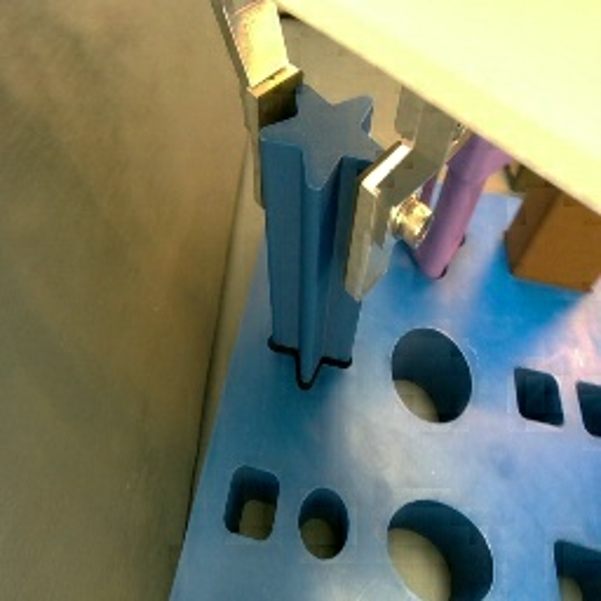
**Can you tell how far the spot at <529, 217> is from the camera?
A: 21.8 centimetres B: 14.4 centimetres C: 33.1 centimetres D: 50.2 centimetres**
A

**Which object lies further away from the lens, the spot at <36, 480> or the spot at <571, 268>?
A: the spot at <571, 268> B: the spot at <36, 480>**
A

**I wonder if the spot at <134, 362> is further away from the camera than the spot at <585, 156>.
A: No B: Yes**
B

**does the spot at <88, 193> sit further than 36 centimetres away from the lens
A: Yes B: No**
B

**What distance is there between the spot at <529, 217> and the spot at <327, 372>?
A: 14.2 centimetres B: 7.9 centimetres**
A

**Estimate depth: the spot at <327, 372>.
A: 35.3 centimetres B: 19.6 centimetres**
B

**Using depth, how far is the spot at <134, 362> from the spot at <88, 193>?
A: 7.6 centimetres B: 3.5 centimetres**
A

